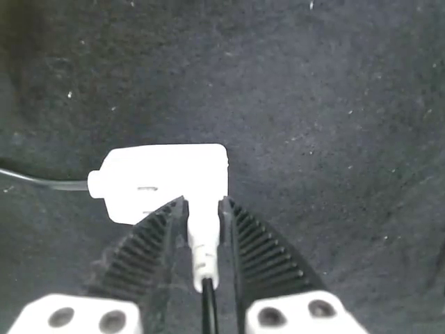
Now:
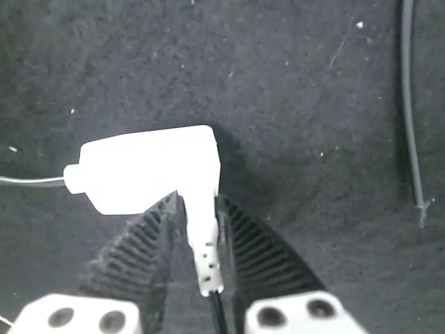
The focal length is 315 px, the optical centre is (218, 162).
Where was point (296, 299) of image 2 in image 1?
on the gripper
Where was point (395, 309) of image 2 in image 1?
out of view
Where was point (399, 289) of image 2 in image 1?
out of view
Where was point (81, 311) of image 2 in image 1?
on the gripper
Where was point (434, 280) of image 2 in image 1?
out of view
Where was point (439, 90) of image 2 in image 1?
out of view
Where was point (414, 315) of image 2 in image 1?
out of view
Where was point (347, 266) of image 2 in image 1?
out of view
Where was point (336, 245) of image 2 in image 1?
out of view
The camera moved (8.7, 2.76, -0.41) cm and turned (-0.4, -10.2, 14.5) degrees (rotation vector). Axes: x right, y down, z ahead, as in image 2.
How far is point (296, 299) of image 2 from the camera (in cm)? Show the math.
Match in image 1: it moves with the camera, so can't triangulate
Depth by eye ≈ 7.8 cm
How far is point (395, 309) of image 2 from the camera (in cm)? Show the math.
Match in image 1: out of view, so can't triangulate
Depth by eye ≈ 17.8 cm
